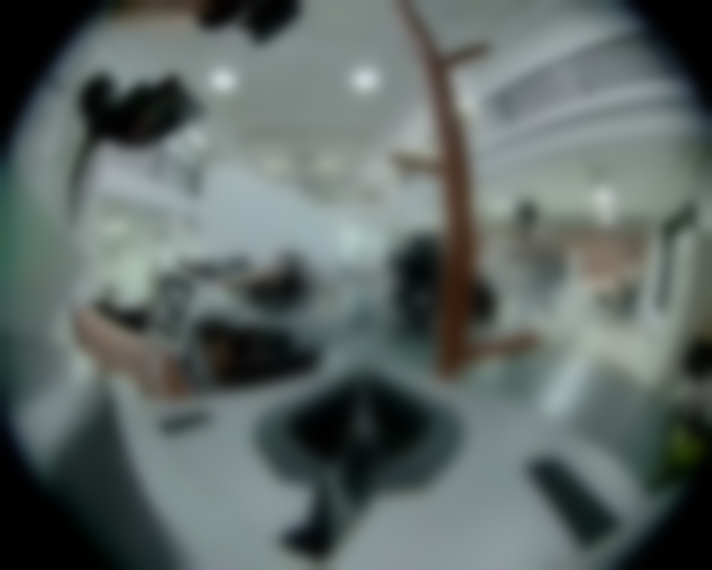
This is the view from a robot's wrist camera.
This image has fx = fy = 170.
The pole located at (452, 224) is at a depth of 16cm.
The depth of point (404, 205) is 459cm.
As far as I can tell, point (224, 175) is 344cm from the camera.
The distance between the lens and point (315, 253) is 439cm.
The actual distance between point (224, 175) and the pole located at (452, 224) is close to 585cm.
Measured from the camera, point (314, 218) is 438cm away.
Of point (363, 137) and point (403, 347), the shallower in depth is point (403, 347).
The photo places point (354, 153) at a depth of 682cm.
